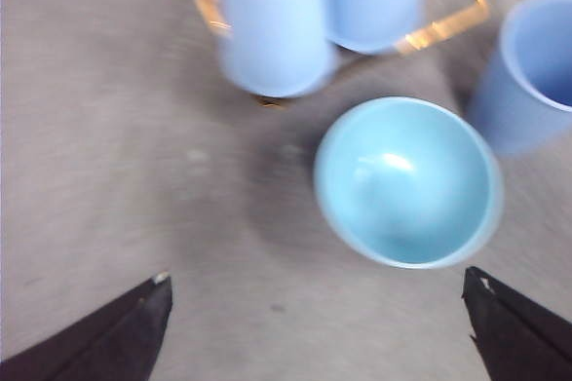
In the wrist camera image, does the cup need to be moved right or left to be at the blue-teal bowl at (x=407, y=181)?
(A) right
(B) left
(A) right
Assuming the cup stays put, should the blue-teal bowl at (x=407, y=181) be carried down or up in the picture to reach it?
(A) down
(B) up
(B) up
